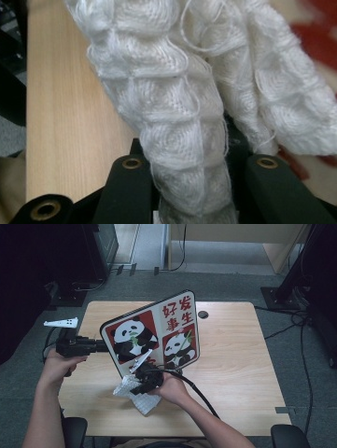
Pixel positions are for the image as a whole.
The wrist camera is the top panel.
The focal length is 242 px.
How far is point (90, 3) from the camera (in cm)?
6.6
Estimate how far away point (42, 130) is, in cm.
19.3
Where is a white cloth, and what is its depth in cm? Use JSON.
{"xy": [181, 102], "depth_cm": 6.8}
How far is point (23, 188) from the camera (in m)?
0.218
